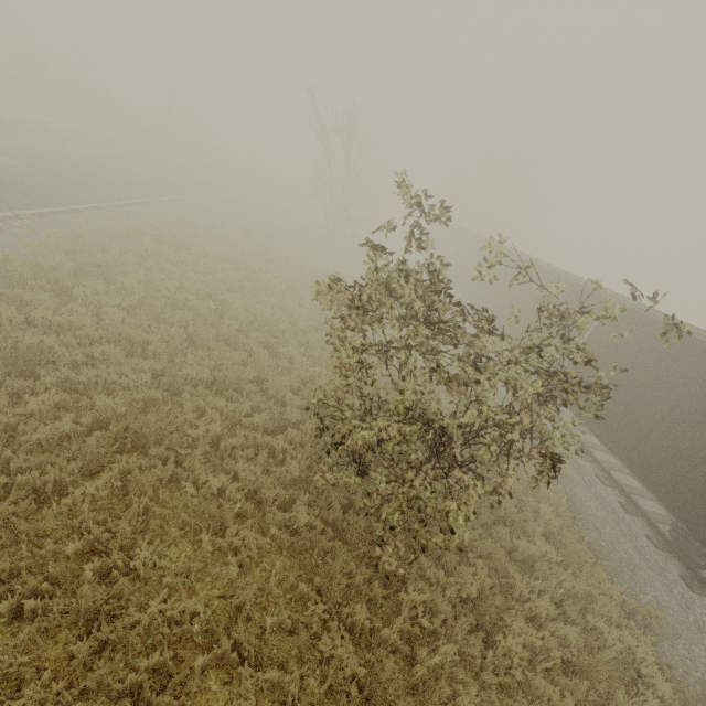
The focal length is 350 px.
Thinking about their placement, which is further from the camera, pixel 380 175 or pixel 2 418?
pixel 380 175

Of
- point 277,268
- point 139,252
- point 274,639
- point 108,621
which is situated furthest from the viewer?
point 277,268

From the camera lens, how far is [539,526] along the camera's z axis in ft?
27.9

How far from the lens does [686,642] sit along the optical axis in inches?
269

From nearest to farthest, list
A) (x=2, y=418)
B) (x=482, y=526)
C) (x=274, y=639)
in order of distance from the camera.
(x=274, y=639)
(x=2, y=418)
(x=482, y=526)

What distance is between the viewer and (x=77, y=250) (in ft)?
37.4

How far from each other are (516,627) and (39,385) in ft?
30.4

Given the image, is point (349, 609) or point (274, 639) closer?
point (274, 639)

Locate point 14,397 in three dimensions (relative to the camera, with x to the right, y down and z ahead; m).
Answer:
(-5.86, 0.77, 6.12)

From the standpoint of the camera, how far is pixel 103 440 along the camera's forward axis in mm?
6250

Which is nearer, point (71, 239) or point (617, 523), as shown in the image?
point (617, 523)

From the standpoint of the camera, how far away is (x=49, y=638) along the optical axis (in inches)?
157

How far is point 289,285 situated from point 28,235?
29.8 ft

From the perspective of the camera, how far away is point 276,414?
7977 mm

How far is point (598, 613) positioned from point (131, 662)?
7.75 m

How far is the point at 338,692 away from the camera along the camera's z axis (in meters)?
4.46

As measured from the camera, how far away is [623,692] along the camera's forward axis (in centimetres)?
538

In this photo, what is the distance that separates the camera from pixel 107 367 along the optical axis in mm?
7629

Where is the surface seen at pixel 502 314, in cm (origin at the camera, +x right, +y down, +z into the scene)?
(765, -195, 1806)

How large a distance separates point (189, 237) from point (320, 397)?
15676 millimetres

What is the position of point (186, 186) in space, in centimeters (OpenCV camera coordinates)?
(-1265, -1265, 2689)

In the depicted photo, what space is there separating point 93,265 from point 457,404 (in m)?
11.8
